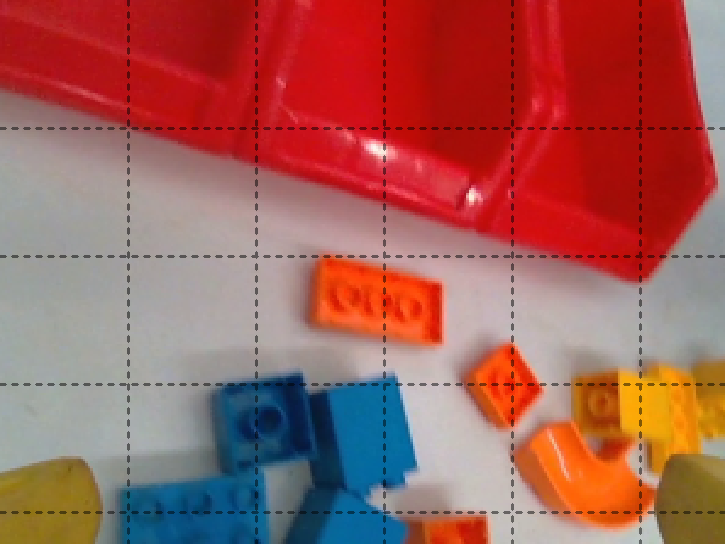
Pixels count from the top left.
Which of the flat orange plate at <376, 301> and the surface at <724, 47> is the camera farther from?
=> The surface at <724, 47>
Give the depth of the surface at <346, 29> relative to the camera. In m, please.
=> 0.307 m
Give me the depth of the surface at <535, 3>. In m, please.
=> 0.268 m
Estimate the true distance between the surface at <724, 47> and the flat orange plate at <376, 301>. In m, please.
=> 0.492 m
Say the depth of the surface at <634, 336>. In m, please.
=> 0.345 m
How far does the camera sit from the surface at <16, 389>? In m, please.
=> 0.191 m
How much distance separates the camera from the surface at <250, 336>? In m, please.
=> 0.234 m
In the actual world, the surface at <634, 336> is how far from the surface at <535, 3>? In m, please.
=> 0.204 m
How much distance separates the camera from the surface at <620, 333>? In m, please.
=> 0.340 m
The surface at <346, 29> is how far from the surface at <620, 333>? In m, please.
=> 0.240 m
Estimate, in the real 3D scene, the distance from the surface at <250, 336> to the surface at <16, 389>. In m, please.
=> 0.085 m
